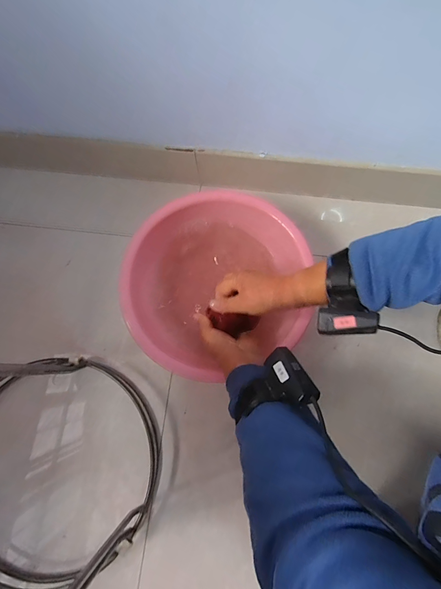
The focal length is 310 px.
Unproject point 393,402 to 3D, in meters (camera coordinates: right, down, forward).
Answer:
(0.311, 0.192, 0.550)

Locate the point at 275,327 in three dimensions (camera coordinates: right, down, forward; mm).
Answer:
(96, 57, 538)

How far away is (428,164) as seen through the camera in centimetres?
54.6

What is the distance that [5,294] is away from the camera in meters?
0.637

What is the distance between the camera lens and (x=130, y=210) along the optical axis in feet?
2.223

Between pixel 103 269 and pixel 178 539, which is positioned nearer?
pixel 178 539

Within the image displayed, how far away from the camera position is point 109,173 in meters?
0.686

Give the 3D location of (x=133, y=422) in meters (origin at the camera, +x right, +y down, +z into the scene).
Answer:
(-0.157, 0.232, 0.569)

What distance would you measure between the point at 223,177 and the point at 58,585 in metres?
0.774

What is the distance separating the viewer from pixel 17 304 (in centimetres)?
63.0

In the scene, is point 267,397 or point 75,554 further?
point 75,554

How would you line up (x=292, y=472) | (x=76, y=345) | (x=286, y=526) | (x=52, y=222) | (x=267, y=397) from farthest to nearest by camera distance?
(x=52, y=222), (x=76, y=345), (x=267, y=397), (x=292, y=472), (x=286, y=526)

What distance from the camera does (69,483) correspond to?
54.7 centimetres

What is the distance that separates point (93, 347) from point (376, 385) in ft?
1.755

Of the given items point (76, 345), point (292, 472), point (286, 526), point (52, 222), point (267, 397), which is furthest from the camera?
point (52, 222)

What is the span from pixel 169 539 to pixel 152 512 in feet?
0.162

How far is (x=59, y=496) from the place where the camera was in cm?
54.5

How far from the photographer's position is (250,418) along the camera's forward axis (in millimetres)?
351

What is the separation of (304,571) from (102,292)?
567 mm

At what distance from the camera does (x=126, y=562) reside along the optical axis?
503mm

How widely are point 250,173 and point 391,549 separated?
2.040 feet

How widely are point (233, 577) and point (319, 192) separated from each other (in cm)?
72.4

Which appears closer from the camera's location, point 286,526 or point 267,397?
point 286,526
